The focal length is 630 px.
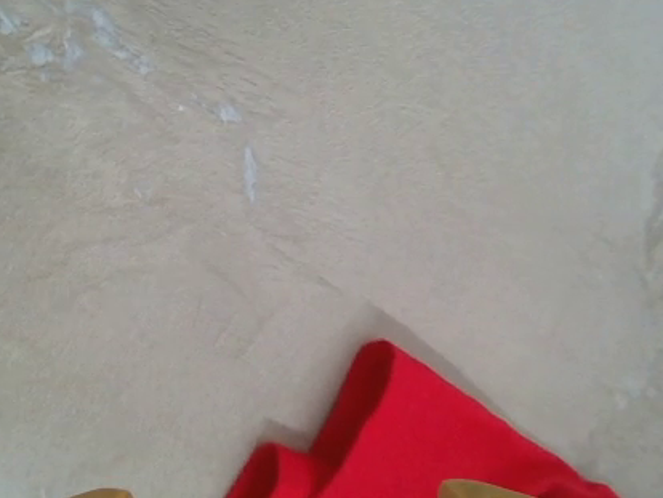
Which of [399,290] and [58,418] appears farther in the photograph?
[399,290]

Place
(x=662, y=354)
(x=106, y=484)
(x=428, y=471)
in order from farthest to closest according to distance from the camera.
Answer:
(x=662, y=354) > (x=428, y=471) > (x=106, y=484)

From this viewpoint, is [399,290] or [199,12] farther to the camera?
[399,290]

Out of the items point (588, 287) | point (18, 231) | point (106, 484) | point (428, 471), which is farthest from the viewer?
point (588, 287)

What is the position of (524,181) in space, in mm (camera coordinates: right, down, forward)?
(71, -25, 239)

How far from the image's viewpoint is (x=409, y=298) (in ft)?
0.692

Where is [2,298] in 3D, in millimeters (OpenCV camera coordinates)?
(-72, 11, 130)

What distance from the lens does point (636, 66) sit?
274mm

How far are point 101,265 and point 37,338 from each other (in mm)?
22

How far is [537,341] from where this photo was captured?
26.4 cm

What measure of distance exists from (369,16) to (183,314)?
0.323ft

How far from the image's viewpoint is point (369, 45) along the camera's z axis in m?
0.183

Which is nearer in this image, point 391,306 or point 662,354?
point 391,306

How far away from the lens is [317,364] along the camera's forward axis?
0.624 ft

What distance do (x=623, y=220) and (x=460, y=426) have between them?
0.431 ft

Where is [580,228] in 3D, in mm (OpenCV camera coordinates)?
(103, -8, 269)

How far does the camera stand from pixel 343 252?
0.621 feet

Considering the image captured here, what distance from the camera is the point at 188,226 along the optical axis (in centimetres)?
15.6

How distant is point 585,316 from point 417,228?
120mm

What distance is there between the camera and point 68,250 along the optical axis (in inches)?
5.41

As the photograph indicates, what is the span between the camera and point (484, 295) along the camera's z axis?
0.774 feet

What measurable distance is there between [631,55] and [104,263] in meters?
0.233

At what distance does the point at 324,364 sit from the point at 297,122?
2.88 inches
